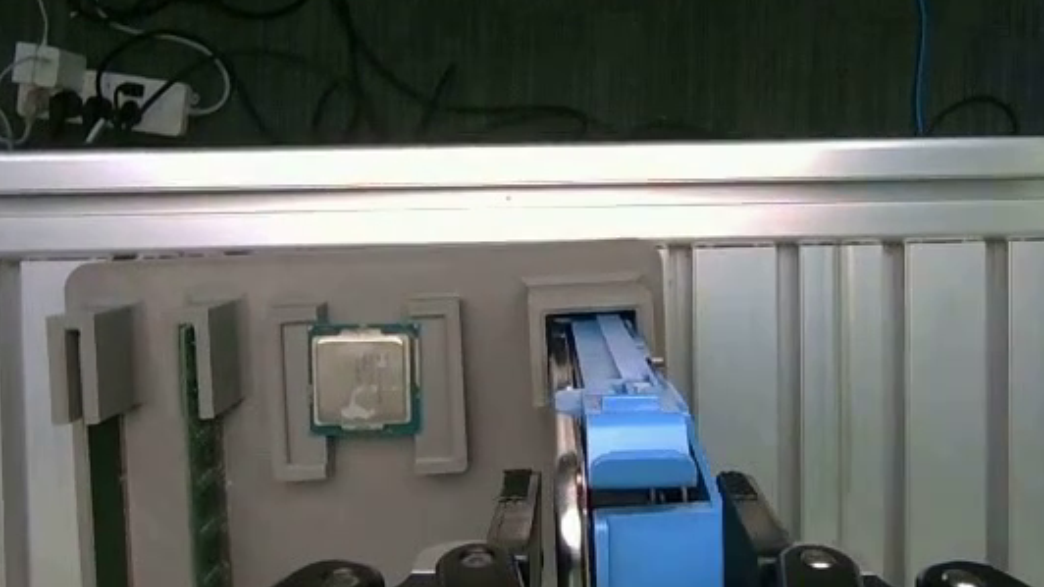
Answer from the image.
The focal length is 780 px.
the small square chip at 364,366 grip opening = 3.5 cm.
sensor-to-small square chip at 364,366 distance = 25.8 cm.
